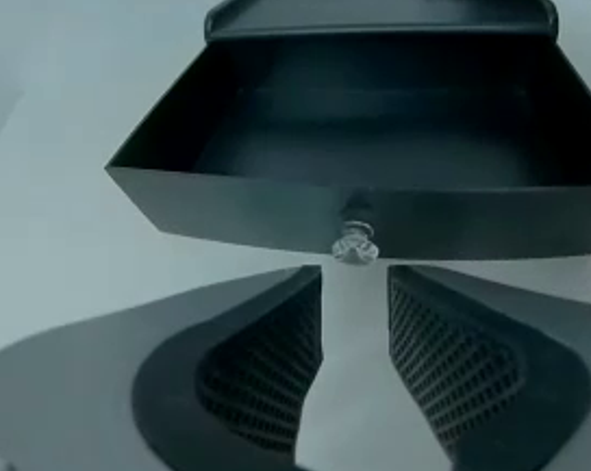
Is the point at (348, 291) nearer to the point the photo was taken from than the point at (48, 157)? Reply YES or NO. YES.
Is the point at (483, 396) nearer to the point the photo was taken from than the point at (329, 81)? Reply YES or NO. YES.
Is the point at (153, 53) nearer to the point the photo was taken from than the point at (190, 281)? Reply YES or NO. NO.
